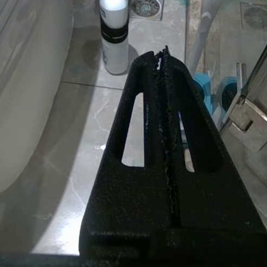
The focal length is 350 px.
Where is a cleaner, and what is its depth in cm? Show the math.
Position in the image: (113, 26)
Edge pixels: (100, 25), (128, 23)
Size in pixels = sqrt((128 - 100)**2 + (25 - 23)**2) = 28 px
Physical size ~ 5.9 cm
Depth = focal length * physical size / size in pixels = 350 * 5.9 / 28 = 73.8 cm
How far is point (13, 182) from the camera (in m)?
0.752
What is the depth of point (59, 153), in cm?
78.4
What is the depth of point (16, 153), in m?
0.735
